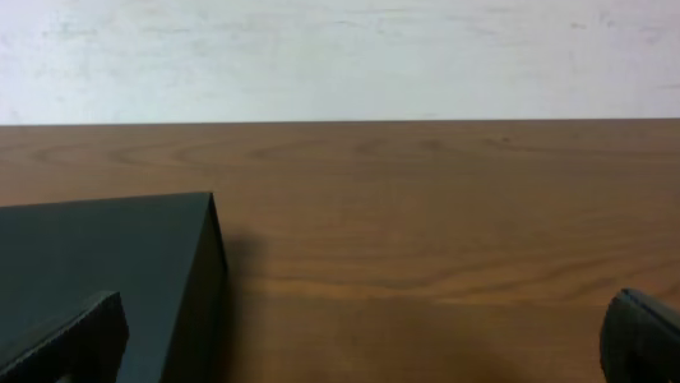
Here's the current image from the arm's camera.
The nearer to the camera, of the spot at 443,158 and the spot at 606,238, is the spot at 606,238.
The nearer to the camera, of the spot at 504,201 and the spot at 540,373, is the spot at 540,373.
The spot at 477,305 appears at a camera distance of 31.8 centimeters.
